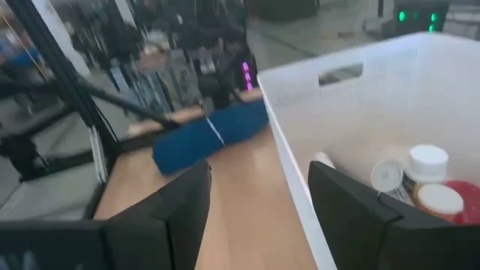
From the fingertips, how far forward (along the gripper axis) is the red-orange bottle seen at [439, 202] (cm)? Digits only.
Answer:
16.8
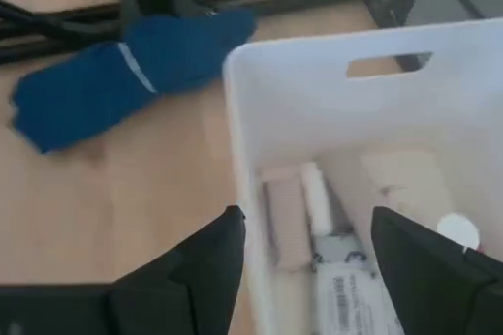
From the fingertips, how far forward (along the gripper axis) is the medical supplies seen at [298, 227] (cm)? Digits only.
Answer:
22.7
